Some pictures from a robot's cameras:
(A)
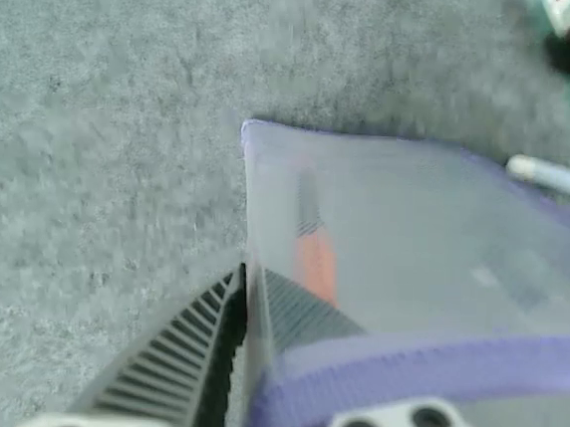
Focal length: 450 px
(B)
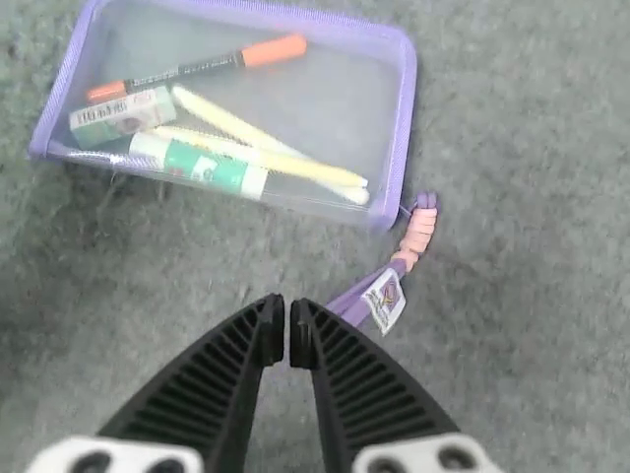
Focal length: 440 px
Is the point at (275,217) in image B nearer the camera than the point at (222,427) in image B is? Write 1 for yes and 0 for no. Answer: 0
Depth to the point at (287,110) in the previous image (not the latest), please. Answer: Approx. 271 millimetres.
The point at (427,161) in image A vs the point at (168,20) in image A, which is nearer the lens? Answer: The point at (427,161) in image A.
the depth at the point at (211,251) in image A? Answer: Approx. 267 millimetres.
